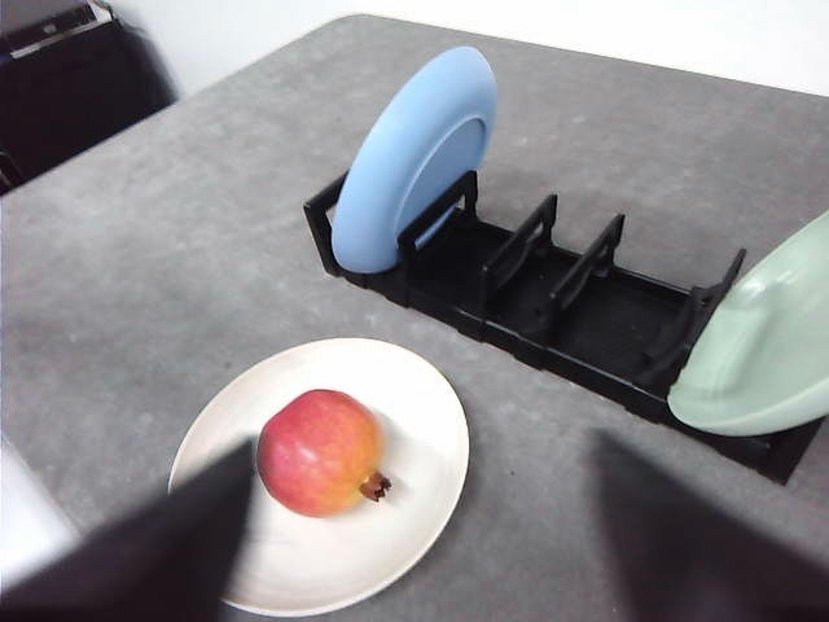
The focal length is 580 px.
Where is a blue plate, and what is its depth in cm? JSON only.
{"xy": [428, 139], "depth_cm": 40.5}
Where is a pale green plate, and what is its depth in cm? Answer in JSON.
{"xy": [755, 375], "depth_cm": 37.6}
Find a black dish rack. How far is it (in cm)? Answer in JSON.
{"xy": [614, 329], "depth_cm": 45.9}
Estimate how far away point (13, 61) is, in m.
1.372
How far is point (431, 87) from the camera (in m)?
0.397
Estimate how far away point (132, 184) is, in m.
0.723
